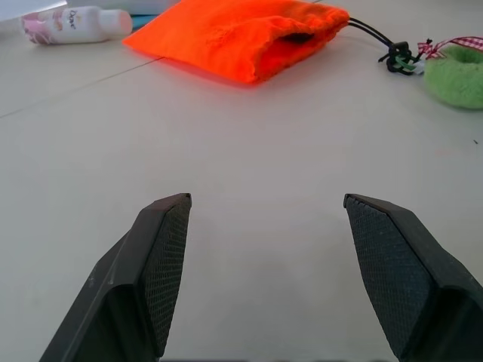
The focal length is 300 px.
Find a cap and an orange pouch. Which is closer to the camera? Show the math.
Cap: at (115, 22), depth ~ 34.1 cm
Orange pouch: at (244, 41), depth ~ 22.1 cm
Comparison: 22.1 < 34.1
Answer: orange pouch
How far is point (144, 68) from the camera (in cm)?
28.7
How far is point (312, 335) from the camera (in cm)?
8.9
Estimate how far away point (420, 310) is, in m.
0.06
